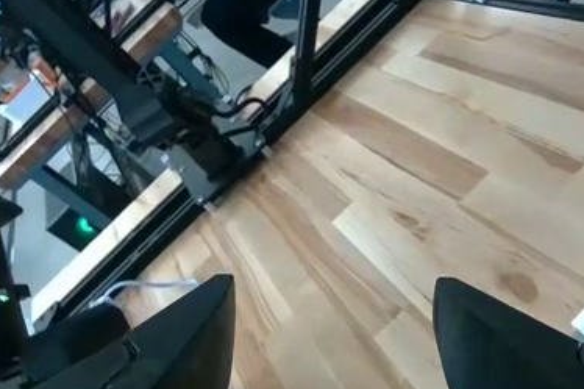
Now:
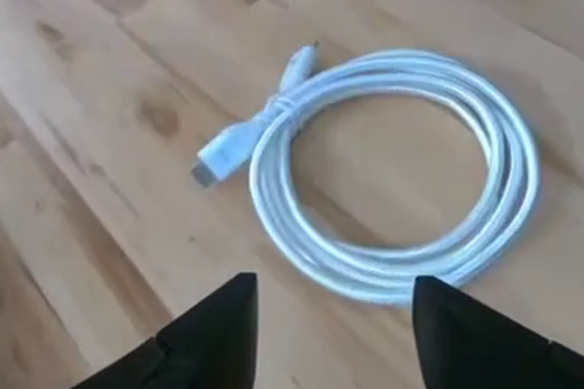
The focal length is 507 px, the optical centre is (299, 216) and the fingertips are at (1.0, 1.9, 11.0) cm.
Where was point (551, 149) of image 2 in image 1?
out of view
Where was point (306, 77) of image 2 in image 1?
out of view
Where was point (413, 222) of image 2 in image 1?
out of view
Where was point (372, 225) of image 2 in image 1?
out of view
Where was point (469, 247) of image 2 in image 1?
out of view
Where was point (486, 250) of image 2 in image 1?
out of view
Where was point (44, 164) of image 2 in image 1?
[430, 330]
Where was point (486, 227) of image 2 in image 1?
out of view
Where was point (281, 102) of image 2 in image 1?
out of view
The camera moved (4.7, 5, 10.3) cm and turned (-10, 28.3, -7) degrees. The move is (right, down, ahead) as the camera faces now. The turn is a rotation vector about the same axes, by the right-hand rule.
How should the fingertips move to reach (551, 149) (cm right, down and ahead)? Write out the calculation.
In image 1: out of view, so can't triangulate
Estimated depth ≈ 26.8 cm
Right of the camera = (x − centre x) × depth ÷ focal length = (551 − 299) × 26.8 ÷ 507 = 13.3 cm
Down from the camera = (y − centre y) × depth ÷ focal length = (149 − 216) × 26.8 ÷ 507 = -3.5 cm
From the fingertips = (right, down, depth) − fingertips = (13.3, -3.5, 26.8) − (1.0, 1.9, 11.0) = (12.3, -5.4, 15.8) cm
Between the fingers? no
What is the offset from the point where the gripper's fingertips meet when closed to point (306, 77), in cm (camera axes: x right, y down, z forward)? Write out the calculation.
In image 1: out of view, so can't triangulate
Estimated depth ≈ 29.8 cm
Right of the camera = (x − centre x) × depth ÷ focal length = (306 − 299) × 29.8 ÷ 507 = 0.4 cm
Down from the camera = (y − centre y) × depth ÷ focal length = (77 − 216) × 29.8 ÷ 507 = -8.2 cm
From the fingertips = (right, down, depth) − fingertips = (0.4, -8.2, 29.8) − (1.0, 1.9, 11.0) = (-0.6, -10.1, 18.8) cm
Between the fingers? no
